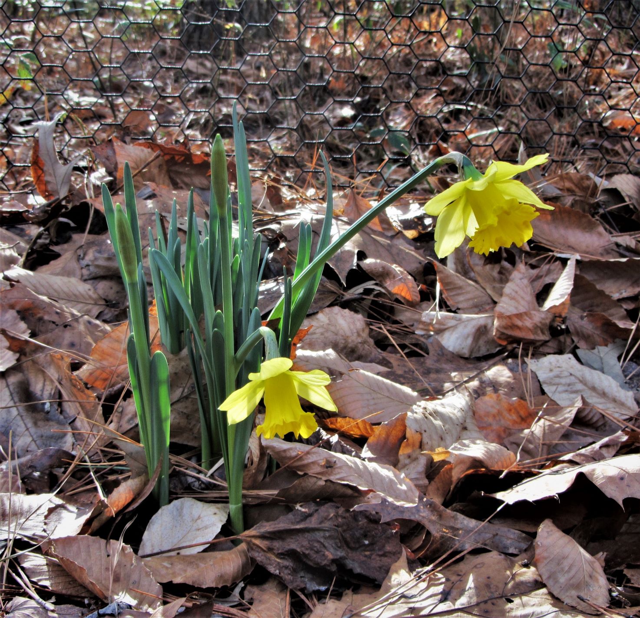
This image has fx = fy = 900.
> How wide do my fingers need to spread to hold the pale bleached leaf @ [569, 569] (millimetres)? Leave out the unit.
31
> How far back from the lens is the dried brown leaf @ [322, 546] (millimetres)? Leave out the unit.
534
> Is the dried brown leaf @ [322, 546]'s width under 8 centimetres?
Yes.
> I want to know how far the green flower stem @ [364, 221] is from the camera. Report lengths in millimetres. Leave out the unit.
482
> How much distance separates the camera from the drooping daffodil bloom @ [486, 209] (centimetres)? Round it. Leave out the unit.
48
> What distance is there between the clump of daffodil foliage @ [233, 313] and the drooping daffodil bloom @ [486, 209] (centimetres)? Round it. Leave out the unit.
17
